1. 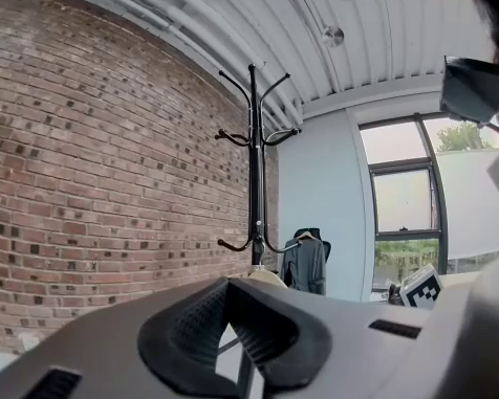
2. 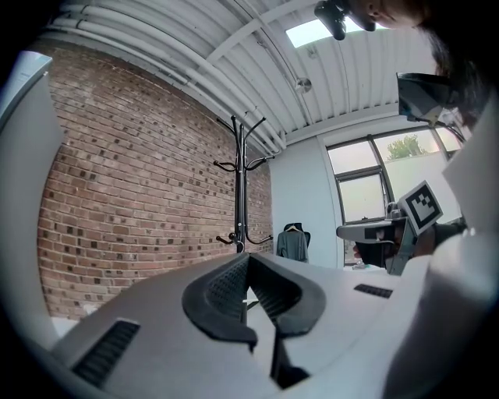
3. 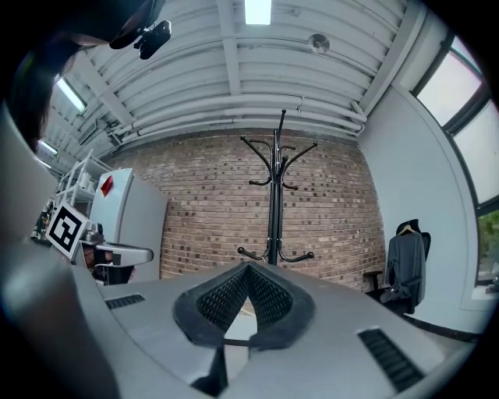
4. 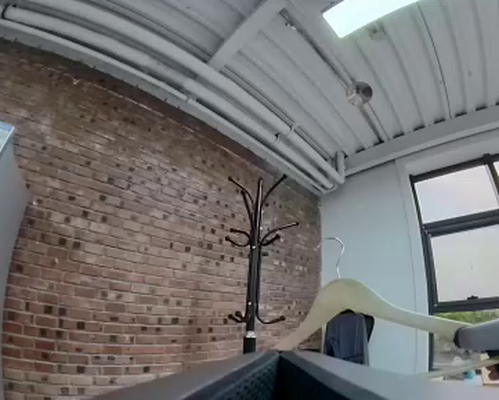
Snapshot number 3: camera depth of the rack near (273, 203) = 0.48m.
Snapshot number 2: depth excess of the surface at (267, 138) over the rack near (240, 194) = 1.33m.
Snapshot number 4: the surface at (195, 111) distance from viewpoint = 1.75m.
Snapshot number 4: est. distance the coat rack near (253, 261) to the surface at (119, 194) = 0.92m.
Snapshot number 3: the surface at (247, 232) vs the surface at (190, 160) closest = The surface at (247, 232).
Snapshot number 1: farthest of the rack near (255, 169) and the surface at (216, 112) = The surface at (216, 112).
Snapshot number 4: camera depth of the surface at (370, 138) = 2.30m.
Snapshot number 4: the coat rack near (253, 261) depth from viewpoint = 0.86m.
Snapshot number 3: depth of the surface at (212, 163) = 1.30m.
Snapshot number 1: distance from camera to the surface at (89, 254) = 0.49m.
